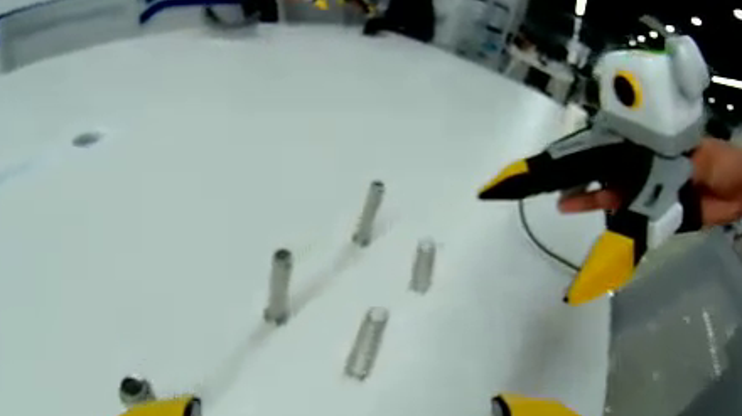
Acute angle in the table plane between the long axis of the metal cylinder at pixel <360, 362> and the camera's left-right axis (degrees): 75°
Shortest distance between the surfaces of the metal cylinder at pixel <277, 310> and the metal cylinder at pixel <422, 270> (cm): 10.2 cm
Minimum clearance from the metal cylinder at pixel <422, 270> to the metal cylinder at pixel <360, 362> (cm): 3.9 cm
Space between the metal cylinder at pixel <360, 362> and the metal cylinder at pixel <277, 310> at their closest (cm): 4.6 cm
